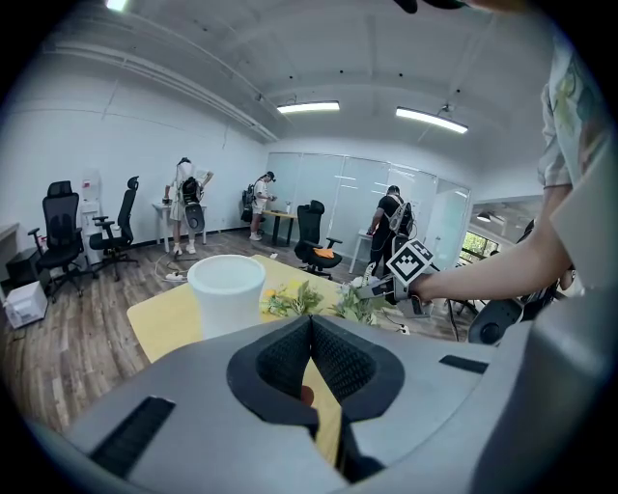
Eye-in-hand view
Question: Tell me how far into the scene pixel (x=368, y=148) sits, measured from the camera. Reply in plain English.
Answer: From the look of it, pixel (x=368, y=148) is 3.28 m from the camera.

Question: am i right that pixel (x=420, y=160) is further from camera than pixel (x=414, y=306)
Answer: yes

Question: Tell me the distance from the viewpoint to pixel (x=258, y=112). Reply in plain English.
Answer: The camera sees pixel (x=258, y=112) at a depth of 3.20 m.

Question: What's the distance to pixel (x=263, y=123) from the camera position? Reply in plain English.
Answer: The z-distance from the camera to pixel (x=263, y=123) is 3.53 m.

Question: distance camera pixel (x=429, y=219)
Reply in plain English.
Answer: The range from the camera to pixel (x=429, y=219) is 3.10 m.

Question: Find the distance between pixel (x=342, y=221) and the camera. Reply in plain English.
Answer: The z-distance from the camera to pixel (x=342, y=221) is 3.85 m.

